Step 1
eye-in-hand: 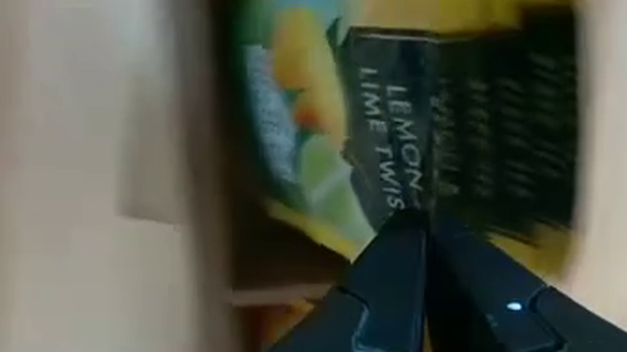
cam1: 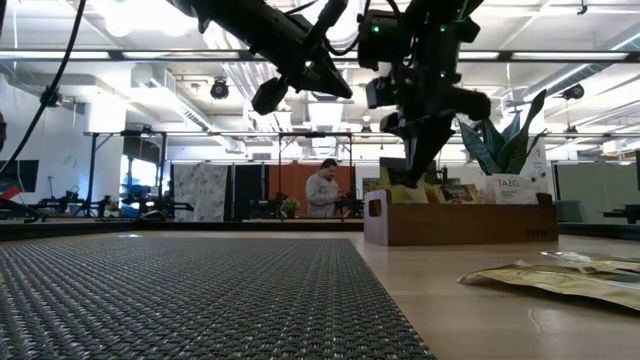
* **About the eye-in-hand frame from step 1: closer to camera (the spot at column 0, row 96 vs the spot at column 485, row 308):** The spot at column 485, row 308.
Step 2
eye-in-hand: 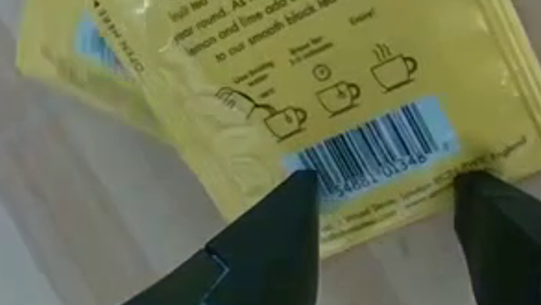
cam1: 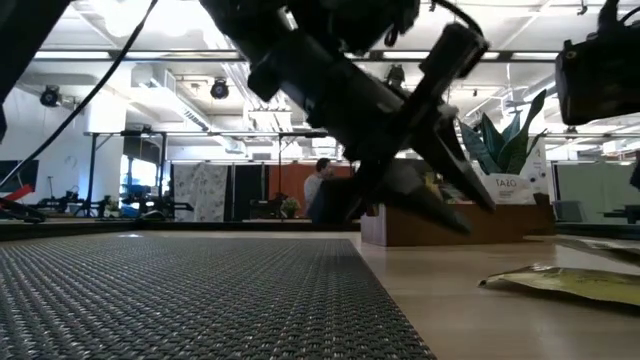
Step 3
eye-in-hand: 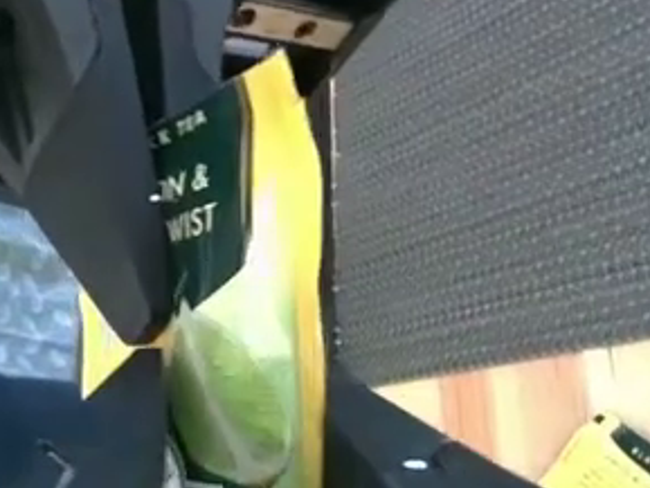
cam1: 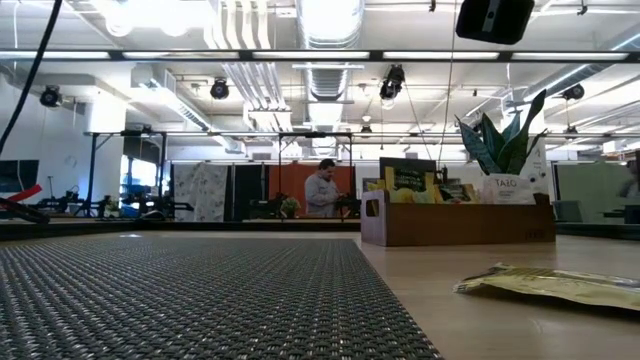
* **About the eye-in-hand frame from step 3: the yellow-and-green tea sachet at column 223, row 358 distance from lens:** 0.095 meters.
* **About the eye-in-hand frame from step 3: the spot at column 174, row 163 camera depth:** 0.107 meters.
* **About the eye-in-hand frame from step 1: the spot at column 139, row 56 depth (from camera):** 0.180 meters.
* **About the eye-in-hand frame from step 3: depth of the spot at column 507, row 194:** 0.404 meters.
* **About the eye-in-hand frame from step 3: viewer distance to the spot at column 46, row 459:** 0.066 meters.
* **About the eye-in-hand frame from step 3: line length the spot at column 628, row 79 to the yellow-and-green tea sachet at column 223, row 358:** 0.335 meters.
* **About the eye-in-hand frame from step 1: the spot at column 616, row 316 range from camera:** 0.205 meters.
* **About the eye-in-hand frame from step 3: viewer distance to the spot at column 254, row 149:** 0.092 meters.
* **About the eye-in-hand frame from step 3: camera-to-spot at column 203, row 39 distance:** 0.123 meters.
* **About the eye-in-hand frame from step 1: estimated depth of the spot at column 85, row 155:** 0.186 meters.
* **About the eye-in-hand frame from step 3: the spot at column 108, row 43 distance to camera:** 0.108 meters.
